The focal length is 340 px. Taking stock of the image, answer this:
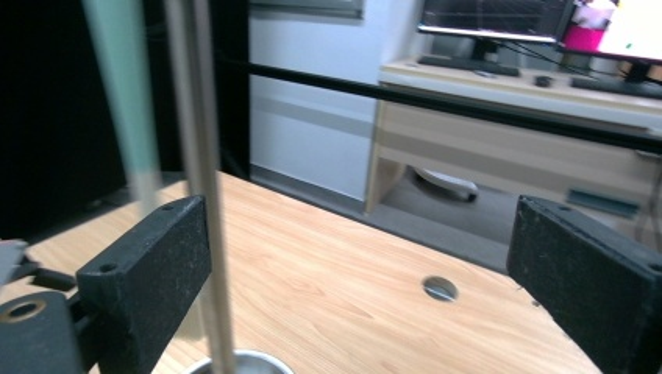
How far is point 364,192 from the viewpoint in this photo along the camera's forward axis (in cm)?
174.8

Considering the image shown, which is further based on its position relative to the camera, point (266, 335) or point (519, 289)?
point (519, 289)

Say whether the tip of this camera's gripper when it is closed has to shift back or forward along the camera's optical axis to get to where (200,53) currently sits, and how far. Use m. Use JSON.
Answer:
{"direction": "forward", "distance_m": 0.043}

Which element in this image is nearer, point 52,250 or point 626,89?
point 52,250

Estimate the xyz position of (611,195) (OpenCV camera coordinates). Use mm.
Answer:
(1038, 33, 1244)

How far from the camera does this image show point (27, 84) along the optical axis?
1116 millimetres

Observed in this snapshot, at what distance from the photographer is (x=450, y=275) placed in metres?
0.518

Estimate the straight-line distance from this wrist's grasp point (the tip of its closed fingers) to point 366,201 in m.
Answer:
1.664

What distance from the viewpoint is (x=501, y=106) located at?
1.252 metres

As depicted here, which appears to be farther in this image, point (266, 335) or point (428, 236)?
point (428, 236)

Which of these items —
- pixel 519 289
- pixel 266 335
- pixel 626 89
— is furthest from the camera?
pixel 626 89

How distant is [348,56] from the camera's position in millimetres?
1515

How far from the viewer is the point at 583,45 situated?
53.23 inches

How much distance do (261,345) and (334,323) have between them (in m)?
0.092

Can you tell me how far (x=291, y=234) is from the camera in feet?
1.903

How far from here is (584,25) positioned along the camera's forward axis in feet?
4.361

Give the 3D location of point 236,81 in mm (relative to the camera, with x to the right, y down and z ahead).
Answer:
(-442, -495, 1595)

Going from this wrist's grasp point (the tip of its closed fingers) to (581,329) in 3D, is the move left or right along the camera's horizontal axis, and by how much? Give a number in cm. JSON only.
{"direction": "right", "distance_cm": 4.4}

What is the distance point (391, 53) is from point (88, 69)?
1.225 meters

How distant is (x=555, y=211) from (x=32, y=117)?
5.039 feet

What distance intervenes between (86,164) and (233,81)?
0.705m

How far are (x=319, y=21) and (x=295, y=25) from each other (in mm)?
130

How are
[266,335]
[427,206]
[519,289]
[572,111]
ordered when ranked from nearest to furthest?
[266,335], [519,289], [572,111], [427,206]

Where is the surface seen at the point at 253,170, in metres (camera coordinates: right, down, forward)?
(-0.463, -0.097, 2.052)

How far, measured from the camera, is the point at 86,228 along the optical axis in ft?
1.828

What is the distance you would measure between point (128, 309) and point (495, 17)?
186.6 centimetres

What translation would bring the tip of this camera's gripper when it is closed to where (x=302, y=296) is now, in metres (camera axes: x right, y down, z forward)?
(-0.047, 0.143, 0.345)
